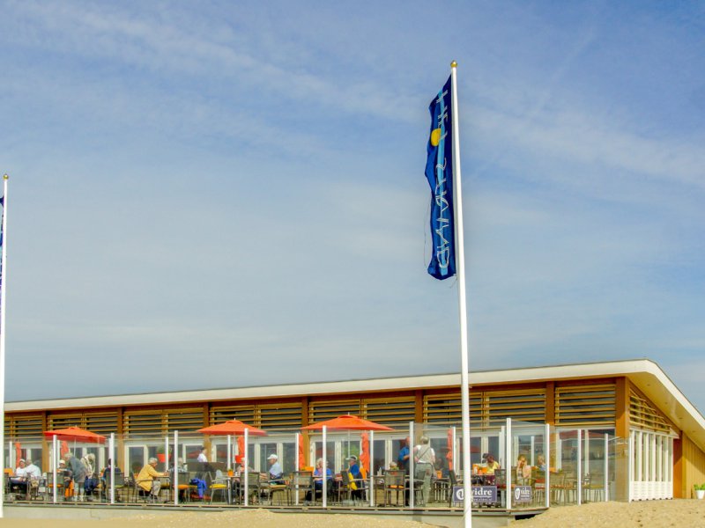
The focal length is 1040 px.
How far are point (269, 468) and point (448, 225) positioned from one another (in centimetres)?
757

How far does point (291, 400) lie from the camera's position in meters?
30.0

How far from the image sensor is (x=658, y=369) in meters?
25.5

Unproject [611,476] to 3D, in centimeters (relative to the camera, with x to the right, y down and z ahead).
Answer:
(554, 456, 2217)

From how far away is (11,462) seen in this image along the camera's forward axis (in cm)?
2645

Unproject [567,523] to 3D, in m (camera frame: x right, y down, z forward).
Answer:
(3.60, 4.36, 17.38)

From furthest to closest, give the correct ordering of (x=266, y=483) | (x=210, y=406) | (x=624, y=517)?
1. (x=210, y=406)
2. (x=266, y=483)
3. (x=624, y=517)

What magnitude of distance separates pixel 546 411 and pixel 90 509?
36.9ft

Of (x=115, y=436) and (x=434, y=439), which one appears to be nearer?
(x=434, y=439)

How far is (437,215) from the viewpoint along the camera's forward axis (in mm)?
16969

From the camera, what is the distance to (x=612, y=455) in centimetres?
2220

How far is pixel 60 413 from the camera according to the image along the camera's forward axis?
3472cm

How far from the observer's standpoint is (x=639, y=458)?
26.5 m

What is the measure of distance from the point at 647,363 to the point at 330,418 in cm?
907

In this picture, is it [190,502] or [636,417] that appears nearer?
[190,502]

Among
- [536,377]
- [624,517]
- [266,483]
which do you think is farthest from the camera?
[536,377]

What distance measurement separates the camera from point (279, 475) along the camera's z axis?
21328 millimetres

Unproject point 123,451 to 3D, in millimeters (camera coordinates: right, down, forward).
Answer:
(-5243, 4294, 23734)

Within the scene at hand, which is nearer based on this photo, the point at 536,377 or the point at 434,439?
the point at 434,439

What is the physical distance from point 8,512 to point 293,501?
27.6 ft

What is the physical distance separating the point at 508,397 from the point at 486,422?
711cm

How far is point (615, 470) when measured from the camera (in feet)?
73.4

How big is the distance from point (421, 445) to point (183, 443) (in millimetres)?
5795
